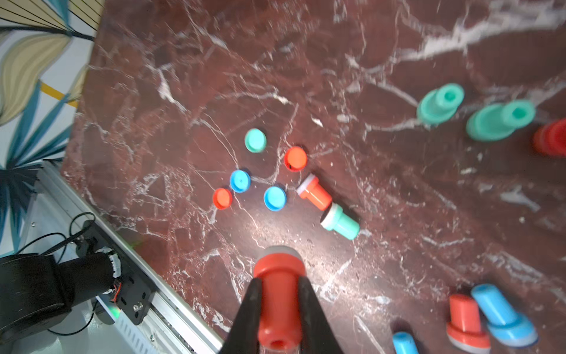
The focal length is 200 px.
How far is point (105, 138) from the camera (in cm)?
37.0
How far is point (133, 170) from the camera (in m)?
0.34
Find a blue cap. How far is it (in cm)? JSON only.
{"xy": [240, 181], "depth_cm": 25.9}
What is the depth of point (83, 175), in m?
0.40
